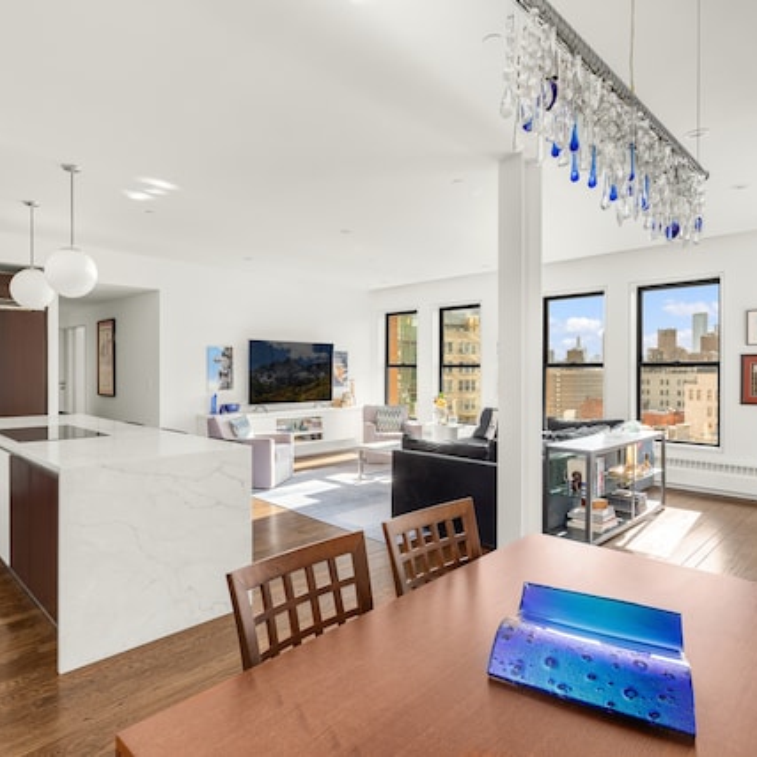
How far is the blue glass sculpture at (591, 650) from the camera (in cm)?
101.7
